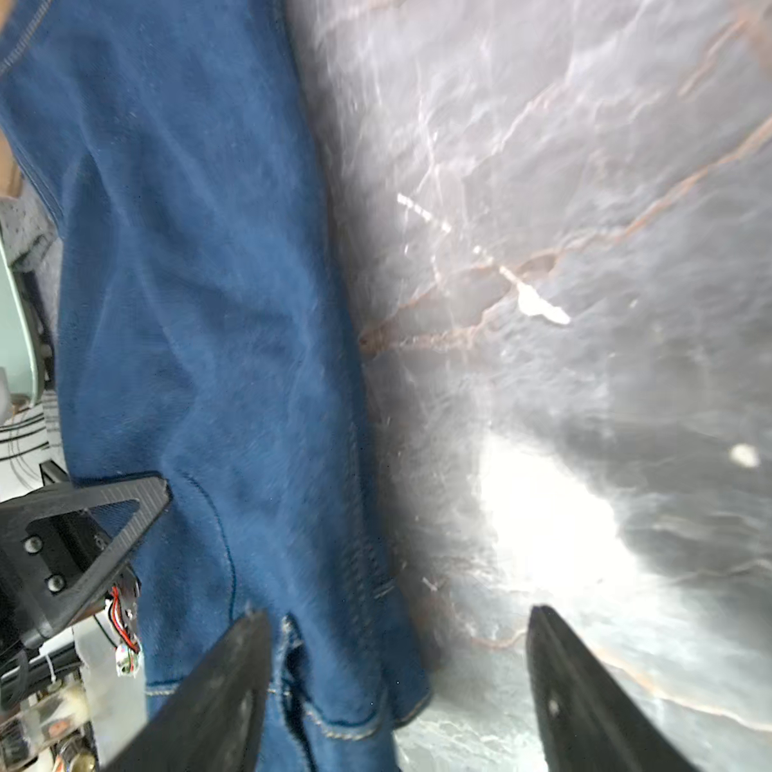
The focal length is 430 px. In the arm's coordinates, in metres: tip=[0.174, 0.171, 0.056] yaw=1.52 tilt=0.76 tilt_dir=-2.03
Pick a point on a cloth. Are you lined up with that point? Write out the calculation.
Cloth: pixel (145, 103)
Where the gripper would land, going straight down: (510, 538)
Gap right in the image ~ -0.160 m
Gap up in the image ~ 0.143 m
Image right, in the arm's axes = (cos(yaw), sin(yaw)) = (cos(1.52), sin(1.52)) = (0.051, 0.999)
Image up, in the arm's axes = (-sin(yaw), cos(yaw)) = (-0.999, 0.051)
Move = gap right * image right + gap up * image up = -0.160 * (0.051, 0.999) + 0.143 * (-0.999, 0.051) = (-0.151, -0.153) m
New position = tip + move = (0.174, 0.171) + (-0.151, -0.153) = (0.023, 0.018) m
Distance to move = sqrt((-0.151)**2 + (-0.153)**2) = 0.215 m
Lined up (within 0.02 m)? 0.215 >= 0.02, so no
